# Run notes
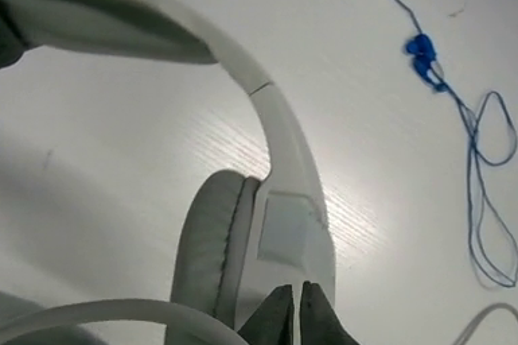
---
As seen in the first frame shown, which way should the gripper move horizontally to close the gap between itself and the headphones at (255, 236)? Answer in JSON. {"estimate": "left"}
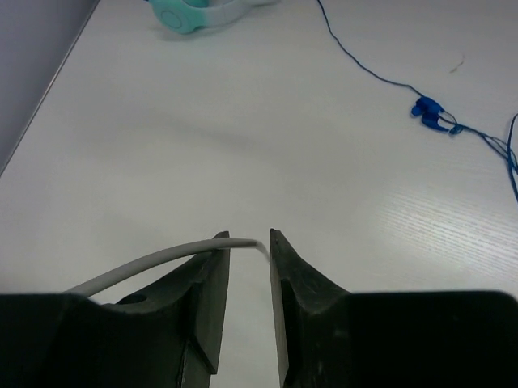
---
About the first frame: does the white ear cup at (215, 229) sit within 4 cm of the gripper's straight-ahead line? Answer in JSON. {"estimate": true}
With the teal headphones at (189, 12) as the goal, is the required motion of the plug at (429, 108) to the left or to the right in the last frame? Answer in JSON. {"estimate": "left"}
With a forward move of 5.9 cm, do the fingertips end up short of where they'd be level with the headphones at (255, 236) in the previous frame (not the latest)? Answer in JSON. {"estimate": false}
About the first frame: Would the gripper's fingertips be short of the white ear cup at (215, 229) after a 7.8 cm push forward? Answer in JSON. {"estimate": false}
